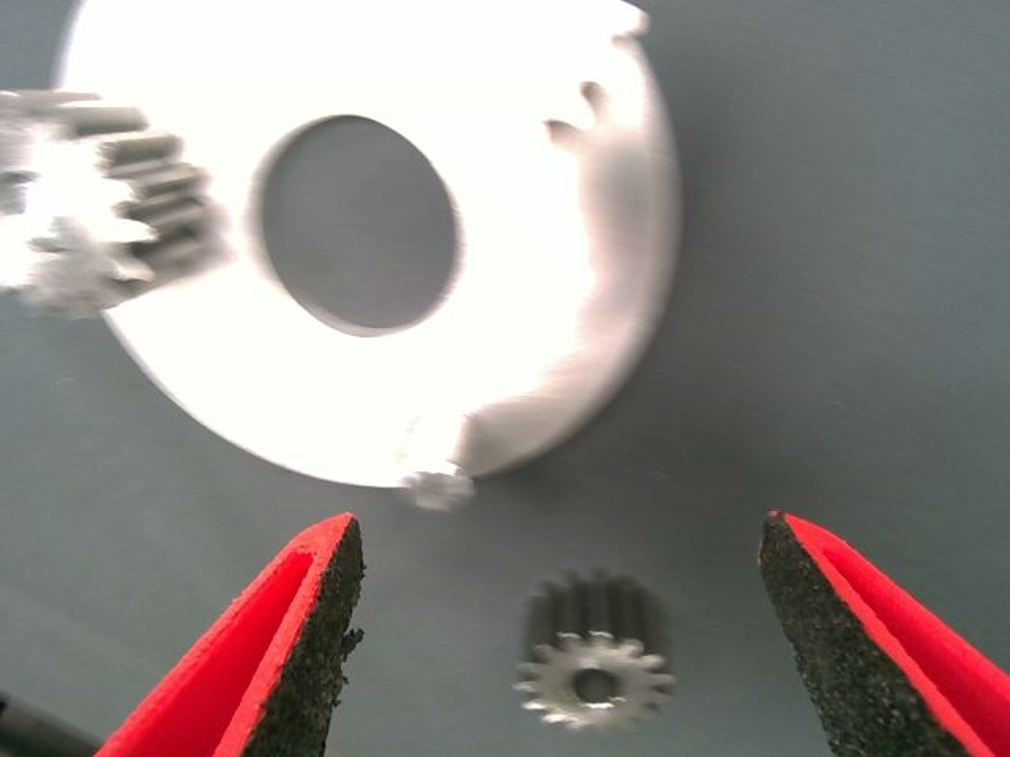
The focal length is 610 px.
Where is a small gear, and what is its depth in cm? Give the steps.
Location: (594, 671)
Edges: (531, 652), (658, 652)
Apparent size = 658 - 531 = 127 px
Real size: about 3.4 cm
Depth = focal length * real size / apparent size = 610 * 3.4 / 127 = 16.3 cm
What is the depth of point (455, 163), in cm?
12.5
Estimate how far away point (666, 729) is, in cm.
20.5
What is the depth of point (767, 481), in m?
0.16
